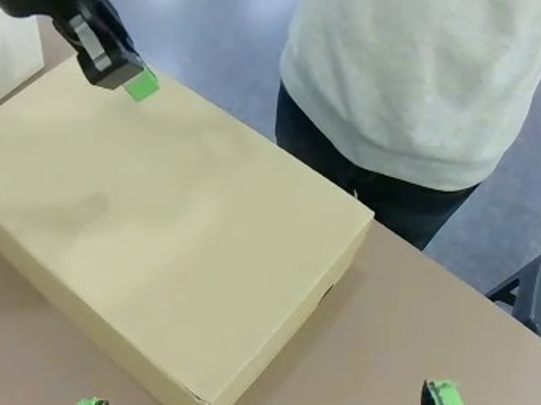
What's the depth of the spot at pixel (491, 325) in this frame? 56.4 centimetres
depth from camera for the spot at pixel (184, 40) 218.7 centimetres
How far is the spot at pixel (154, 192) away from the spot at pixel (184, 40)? 185.0 centimetres
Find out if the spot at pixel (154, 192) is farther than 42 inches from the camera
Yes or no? no
